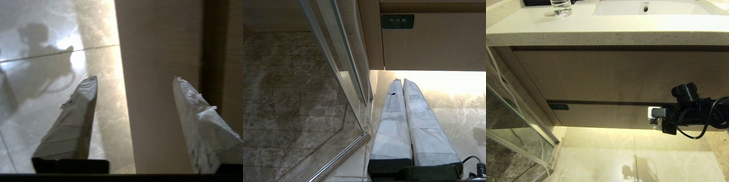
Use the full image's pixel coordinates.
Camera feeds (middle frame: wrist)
the black label seen at (397,20) breadth: 4.2 centimeters
true length of the black label seen at (397,20): 9.5 centimeters
camera range to the black label seen at (397,20): 50.3 centimeters
